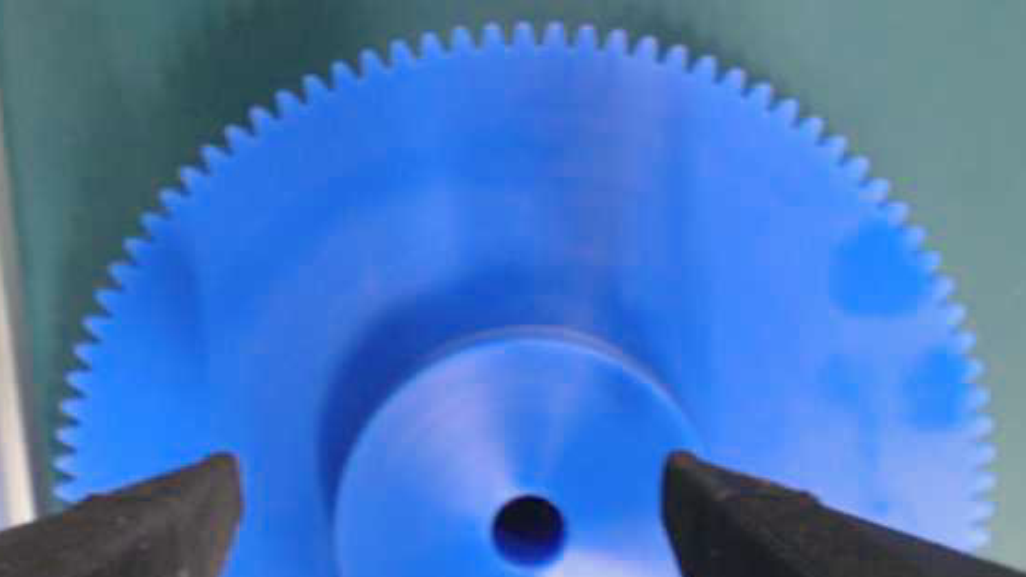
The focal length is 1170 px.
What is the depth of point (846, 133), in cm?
19.9
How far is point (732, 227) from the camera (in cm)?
20.2
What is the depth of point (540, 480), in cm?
20.8
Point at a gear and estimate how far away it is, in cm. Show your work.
Location: (498, 271)
Edges: (65, 428), (988, 428)
Span in pixels = 988 - 65 = 923 px
True span ≈ 16.3 cm
Distance from the camera = focal length × true span / span in pixels = 1170 × 16.3 / 923 = 20.7 cm
